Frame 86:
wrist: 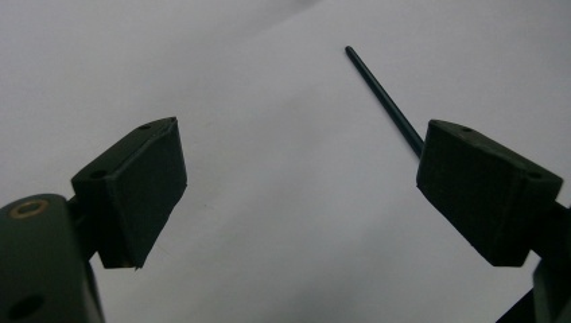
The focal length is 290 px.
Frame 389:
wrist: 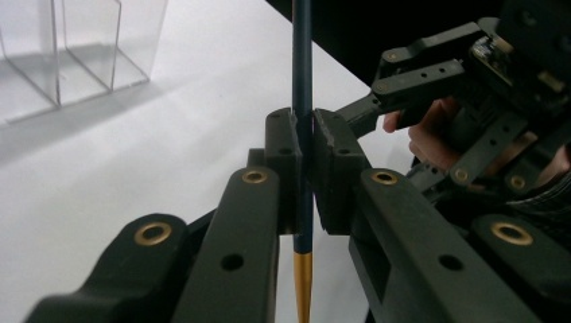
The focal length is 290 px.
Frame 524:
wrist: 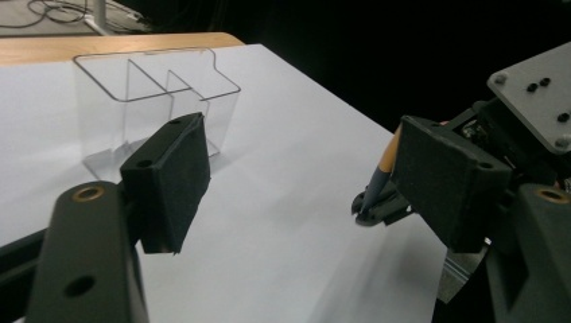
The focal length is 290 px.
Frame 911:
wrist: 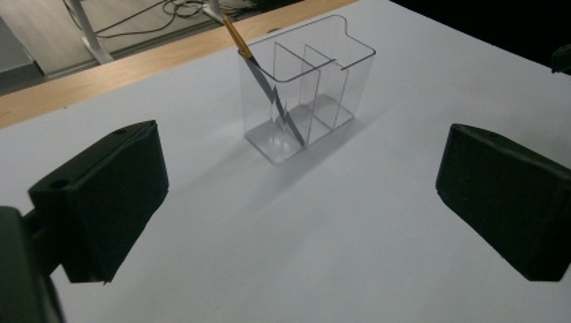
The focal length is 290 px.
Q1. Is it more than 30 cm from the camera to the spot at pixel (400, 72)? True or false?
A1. True.

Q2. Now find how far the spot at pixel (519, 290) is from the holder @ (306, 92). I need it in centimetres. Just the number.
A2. 23.3

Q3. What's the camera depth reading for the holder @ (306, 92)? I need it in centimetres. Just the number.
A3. 24.8

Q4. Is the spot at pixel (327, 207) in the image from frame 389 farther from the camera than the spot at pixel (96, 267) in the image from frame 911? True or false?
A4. True.

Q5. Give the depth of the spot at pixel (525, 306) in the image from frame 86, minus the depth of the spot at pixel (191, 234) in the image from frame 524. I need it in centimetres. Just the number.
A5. -6.7

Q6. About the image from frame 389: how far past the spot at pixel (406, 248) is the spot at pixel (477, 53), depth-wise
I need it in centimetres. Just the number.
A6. 9.6

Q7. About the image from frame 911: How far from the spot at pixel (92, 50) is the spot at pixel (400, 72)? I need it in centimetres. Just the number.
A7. 167.6

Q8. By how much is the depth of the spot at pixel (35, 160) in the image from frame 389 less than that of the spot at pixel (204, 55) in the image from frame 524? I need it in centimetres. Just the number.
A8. 11.5

